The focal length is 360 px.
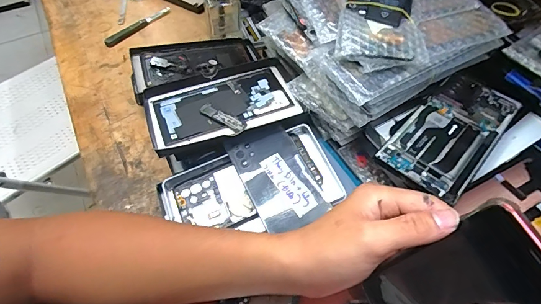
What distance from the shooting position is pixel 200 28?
60.4 centimetres

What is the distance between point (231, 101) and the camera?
17.09 inches

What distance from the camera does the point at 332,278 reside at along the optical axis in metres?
0.265

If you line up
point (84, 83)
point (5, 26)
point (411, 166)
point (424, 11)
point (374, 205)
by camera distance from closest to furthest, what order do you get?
point (374, 205) → point (411, 166) → point (424, 11) → point (84, 83) → point (5, 26)

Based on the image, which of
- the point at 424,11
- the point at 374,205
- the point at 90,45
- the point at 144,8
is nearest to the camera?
the point at 374,205

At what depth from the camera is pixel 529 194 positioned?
0.378m

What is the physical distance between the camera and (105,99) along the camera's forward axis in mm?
496

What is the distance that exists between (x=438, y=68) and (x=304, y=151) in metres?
0.162

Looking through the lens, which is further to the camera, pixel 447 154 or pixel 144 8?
pixel 144 8

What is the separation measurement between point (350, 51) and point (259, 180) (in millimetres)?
160

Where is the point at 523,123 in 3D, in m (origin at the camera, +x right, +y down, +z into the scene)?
(0.268, -0.032, 0.399)

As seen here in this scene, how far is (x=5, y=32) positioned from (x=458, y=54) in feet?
6.034

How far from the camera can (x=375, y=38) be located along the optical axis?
34.9cm

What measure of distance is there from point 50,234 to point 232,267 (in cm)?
16.3

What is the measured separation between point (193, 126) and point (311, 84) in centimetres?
14.5

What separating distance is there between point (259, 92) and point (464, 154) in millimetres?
229

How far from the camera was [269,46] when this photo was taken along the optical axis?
0.508 m

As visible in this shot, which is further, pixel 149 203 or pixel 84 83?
pixel 84 83

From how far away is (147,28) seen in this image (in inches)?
23.43

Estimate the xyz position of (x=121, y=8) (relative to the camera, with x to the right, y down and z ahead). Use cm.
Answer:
(-27.3, -26.4, 62.3)

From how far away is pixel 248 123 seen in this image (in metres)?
0.416

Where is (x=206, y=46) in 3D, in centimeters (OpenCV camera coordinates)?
(-9.9, -16.1, 53.0)

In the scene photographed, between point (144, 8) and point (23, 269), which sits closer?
point (23, 269)
